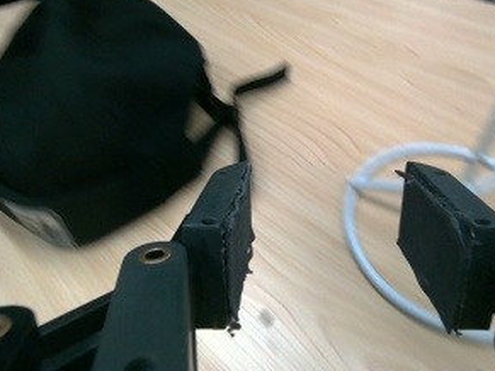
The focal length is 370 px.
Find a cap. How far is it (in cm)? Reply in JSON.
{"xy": [80, 123], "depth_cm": 19.3}
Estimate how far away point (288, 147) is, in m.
0.270
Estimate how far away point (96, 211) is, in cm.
20.4
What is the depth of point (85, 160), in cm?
19.5
